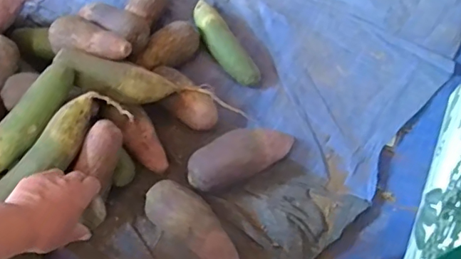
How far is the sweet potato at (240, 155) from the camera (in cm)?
81.6
